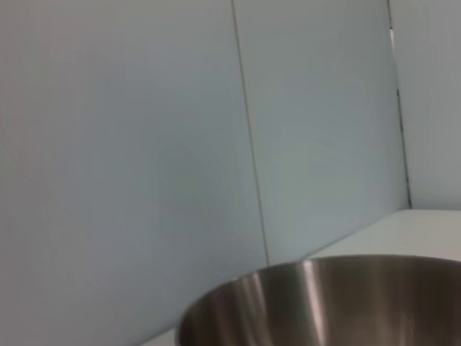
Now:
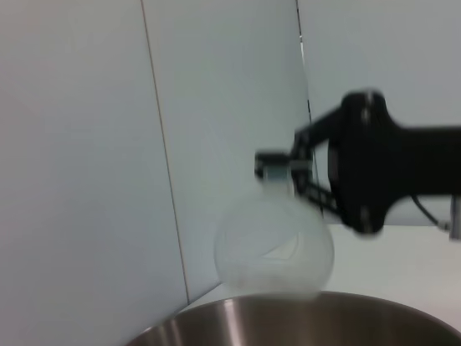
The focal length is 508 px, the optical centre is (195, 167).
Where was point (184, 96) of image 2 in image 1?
[269, 82]
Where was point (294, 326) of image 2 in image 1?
[370, 286]
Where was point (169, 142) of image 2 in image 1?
[254, 124]
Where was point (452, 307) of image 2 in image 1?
out of view
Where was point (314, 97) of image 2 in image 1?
[403, 84]
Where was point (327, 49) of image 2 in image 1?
[417, 34]
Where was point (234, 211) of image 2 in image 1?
[317, 193]
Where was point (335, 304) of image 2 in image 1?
[409, 266]
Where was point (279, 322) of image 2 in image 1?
[355, 282]
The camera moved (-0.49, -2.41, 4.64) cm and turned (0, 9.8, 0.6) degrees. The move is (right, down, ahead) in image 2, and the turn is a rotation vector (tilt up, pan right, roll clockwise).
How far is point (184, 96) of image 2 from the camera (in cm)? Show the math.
Match in image 1: (269, 82)
Lens distortion: small
Without the rotation = (269, 82) rotated by (0, -9.8, -0.6) degrees = (181, 83)
Parallax in y = 83 - 96 = -13 px
Pixels from centre = 83 - 167 = -84 px
Depth = (focal length * move down - pixels from centre * move ahead) / parallax = (508 * (-2.41) - (-84) * 4.64) / (-13) = (-1224.28 - (-389.76)) / (-13) = -834.52 / (-13) = 64.2 cm
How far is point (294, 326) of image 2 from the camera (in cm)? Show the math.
Match in image 1: (370, 286)
Lens distortion: small
Without the rotation = (370, 286) rotated by (0, -9.8, -0.6) degrees = (279, 280)
Parallax in y = 280 - 326 = -46 px
Pixels from centre = 280 - 167 = 113 px
Depth = (focal length * move down - pixels from centre * move ahead) / parallax = (508 * (-2.41) - 113 * 4.64) / (-46) = (-1224.28 - 524.32) / (-46) = -1748.6 / (-46) = 38.0 cm
